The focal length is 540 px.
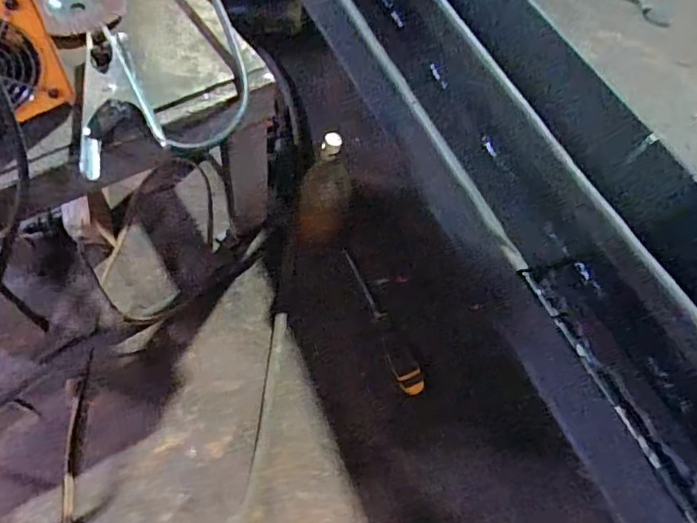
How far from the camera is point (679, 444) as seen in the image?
0.424 m

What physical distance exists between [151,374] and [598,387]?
1.589 ft

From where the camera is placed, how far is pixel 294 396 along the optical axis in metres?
0.653

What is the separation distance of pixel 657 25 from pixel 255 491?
1.080 m

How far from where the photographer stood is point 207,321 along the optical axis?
0.683 m

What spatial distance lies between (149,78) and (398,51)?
302 mm

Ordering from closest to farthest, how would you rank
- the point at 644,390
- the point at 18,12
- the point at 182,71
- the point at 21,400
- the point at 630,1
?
the point at 18,12
the point at 644,390
the point at 182,71
the point at 21,400
the point at 630,1

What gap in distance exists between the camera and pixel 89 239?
0.675 metres

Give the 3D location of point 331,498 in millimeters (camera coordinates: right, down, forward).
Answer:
(-20, 268, 608)

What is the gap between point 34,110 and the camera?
45.0cm

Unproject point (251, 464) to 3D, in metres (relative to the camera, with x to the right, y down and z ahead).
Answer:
(-0.112, 0.233, 0.611)

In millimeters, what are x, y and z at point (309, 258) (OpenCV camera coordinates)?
(-55, -5, 754)

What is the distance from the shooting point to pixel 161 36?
521 mm

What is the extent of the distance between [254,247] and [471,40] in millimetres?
379

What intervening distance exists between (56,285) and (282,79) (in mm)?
481

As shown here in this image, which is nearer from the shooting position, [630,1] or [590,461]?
[590,461]

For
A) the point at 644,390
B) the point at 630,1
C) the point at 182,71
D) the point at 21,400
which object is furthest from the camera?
the point at 630,1

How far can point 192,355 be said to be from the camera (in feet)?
2.161

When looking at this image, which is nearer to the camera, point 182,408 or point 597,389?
point 597,389

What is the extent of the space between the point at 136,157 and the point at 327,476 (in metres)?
0.406

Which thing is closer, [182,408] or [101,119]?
[101,119]

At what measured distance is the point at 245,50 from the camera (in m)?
0.524

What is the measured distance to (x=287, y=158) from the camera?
2.789ft
